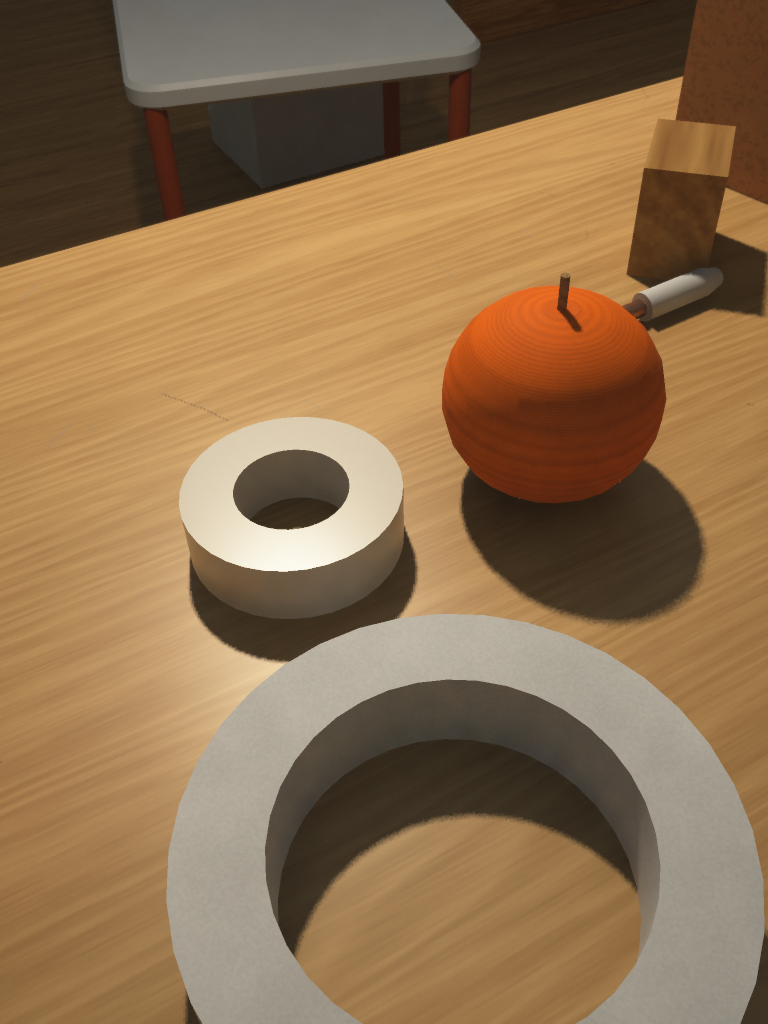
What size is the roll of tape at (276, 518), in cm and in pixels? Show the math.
Real span ≈ 5.9 cm
Opposite edges: (182, 518), (403, 518)
Apparent span = 403 - 182 = 221 px
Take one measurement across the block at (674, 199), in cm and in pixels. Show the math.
Real span ≈ 2.8 cm
Opposite edges: (640, 193), (720, 207)
Apparent span = sqrt((720 - 640)^2 + (207 - 193)^2) = 81 px
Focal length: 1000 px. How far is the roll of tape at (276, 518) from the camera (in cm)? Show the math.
Distance = focal length * real span / apparent span = 1000 * 5.9 / 221 = 26.7 cm
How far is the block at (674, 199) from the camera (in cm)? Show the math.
Distance = focal length * real span / apparent span = 1000 * 2.8 / 81 = 34.6 cm
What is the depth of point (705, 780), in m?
0.201
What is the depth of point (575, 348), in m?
0.255
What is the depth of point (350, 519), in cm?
26.4
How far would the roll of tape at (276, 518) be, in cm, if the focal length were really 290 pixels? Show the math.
Distance = focal length * real span / apparent span = 290 * 5.9 / 221 = 7.7 cm
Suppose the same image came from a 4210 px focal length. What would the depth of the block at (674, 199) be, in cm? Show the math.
Distance = focal length * real span / apparent span = 4210 * 2.8 / 81 = 145.5 cm
